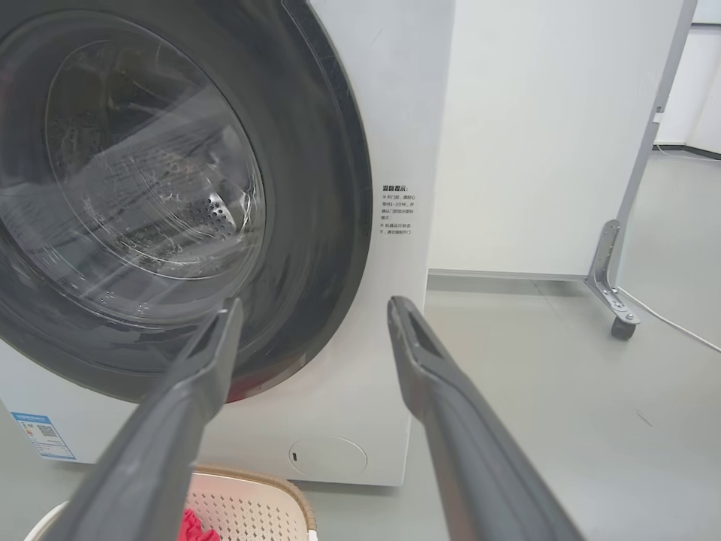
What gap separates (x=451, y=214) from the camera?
38.73 inches

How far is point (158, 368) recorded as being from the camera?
39.9 centimetres

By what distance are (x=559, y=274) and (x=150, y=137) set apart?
1.029 m

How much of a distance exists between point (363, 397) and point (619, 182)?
867 millimetres

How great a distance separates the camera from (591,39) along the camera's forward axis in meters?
0.804

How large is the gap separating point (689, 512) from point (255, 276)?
706 millimetres

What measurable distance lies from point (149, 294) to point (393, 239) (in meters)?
0.296

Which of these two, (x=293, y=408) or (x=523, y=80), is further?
(x=523, y=80)

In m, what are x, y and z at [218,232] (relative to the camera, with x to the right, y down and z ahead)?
(-0.159, -0.043, 0.405)

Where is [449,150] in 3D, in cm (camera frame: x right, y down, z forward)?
(20.5, -27.9, 91.2)

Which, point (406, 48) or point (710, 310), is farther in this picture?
point (710, 310)

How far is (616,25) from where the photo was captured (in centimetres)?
79.0

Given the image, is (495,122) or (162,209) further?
(495,122)

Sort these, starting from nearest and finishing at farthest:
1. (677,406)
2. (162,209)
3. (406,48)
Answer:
(406,48), (162,209), (677,406)

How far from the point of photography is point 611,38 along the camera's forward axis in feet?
2.625

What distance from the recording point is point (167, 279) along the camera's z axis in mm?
424

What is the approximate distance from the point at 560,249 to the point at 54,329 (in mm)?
1092

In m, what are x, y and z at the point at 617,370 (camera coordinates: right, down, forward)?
(0.558, 0.217, 0.829)

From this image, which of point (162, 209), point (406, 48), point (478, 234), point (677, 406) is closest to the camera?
point (406, 48)

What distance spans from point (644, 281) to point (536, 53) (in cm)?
80.0

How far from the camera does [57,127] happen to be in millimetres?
359

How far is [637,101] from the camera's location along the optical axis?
85.6 cm

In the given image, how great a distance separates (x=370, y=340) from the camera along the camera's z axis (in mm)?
412
